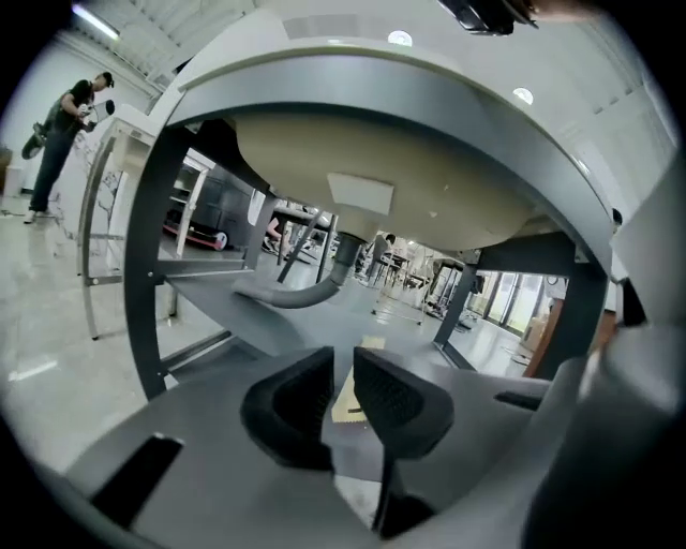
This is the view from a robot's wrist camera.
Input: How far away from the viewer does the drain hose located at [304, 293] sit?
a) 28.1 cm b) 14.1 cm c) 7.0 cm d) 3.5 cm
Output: a)
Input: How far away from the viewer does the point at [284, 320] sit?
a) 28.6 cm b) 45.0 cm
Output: a)
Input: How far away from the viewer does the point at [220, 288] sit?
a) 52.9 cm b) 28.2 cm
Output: b)
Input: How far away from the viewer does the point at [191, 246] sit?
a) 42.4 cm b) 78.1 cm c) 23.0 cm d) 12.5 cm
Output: b)
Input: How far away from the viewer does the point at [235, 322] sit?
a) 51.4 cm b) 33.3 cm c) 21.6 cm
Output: c)
